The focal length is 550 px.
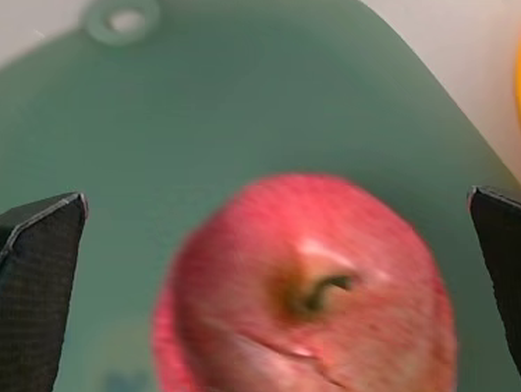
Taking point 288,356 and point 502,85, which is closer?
point 288,356

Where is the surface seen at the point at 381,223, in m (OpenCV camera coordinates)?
(0.028, 0.006, 0.132)

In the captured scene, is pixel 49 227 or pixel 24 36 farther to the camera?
pixel 24 36

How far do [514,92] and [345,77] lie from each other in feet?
0.221

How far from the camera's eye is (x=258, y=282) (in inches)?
5.08

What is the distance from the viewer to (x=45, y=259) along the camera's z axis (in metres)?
0.080

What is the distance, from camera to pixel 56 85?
0.232m

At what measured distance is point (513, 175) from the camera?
209 millimetres

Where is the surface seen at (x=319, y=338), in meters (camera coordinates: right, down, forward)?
(0.013, 0.031, 0.122)

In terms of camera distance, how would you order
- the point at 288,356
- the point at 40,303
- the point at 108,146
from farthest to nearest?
the point at 108,146, the point at 288,356, the point at 40,303

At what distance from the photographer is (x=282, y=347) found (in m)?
0.122

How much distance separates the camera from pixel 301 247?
0.436 feet

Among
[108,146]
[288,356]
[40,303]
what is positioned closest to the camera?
[40,303]

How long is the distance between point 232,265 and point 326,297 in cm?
2.3

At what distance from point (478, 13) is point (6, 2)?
221 mm

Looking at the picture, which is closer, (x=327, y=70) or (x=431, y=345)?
(x=431, y=345)

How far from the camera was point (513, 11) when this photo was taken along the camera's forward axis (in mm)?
244

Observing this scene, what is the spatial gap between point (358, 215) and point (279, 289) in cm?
2.6

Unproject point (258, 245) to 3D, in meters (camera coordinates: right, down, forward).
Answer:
(-0.001, 0.012, 0.134)

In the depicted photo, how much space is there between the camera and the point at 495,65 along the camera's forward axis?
232mm

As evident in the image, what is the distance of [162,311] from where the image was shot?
13.7cm
